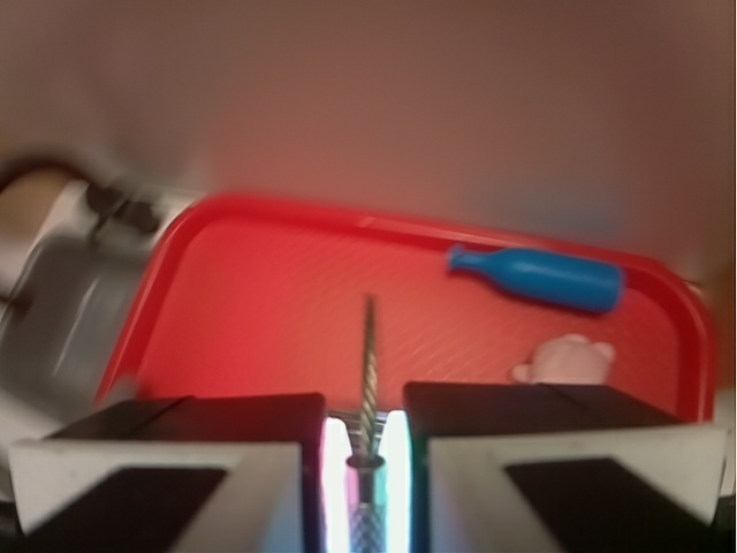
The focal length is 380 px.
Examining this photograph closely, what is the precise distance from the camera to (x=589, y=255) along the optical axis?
26.3cm

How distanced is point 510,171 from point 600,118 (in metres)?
0.06

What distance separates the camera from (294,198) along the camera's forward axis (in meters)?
0.31

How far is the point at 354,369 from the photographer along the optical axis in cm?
26.7

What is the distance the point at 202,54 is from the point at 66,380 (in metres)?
0.28

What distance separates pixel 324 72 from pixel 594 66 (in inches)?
5.55

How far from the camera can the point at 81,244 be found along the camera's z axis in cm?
34.5

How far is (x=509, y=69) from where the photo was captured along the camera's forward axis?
186 mm

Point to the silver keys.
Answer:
(369, 381)

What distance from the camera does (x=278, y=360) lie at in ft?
0.91

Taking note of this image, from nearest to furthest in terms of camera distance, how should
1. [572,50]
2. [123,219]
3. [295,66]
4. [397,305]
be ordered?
[572,50] < [295,66] < [397,305] < [123,219]

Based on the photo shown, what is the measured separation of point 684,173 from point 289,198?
0.27m

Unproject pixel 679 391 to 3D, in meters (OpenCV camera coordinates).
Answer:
(0.218, 0.072, 0.231)

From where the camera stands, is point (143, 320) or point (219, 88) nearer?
point (219, 88)

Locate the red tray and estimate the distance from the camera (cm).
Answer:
[287, 288], 29.5 cm

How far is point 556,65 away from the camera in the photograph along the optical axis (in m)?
0.18

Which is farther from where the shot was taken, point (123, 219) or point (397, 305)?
point (123, 219)

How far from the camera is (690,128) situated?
0.18m

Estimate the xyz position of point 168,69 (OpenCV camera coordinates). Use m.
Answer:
(-0.119, -0.140, 0.239)
